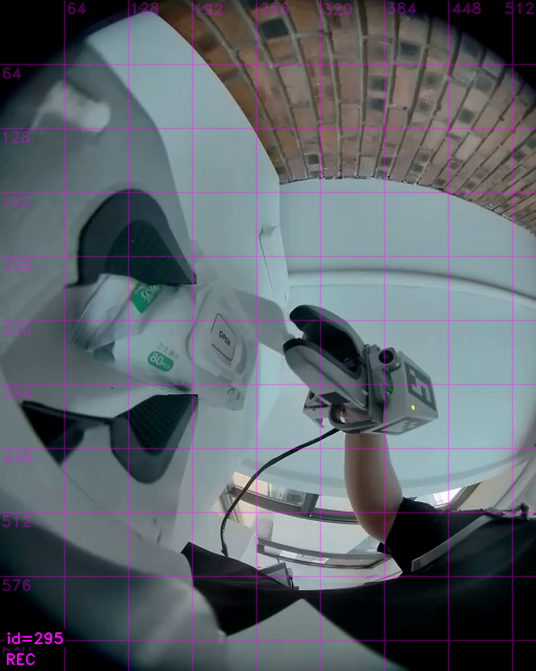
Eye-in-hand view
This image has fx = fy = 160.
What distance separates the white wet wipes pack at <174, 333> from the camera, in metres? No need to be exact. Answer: around 0.07 m
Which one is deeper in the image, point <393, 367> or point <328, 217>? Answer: point <328, 217>
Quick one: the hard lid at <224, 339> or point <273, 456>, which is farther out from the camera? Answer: point <273, 456>
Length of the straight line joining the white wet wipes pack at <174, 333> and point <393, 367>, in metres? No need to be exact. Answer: around 0.21 m
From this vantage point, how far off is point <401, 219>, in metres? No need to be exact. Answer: around 0.37 m
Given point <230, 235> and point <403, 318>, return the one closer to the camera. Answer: point <230, 235>
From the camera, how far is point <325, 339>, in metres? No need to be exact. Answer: around 0.19 m
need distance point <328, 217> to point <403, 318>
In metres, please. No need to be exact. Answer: around 0.42 m
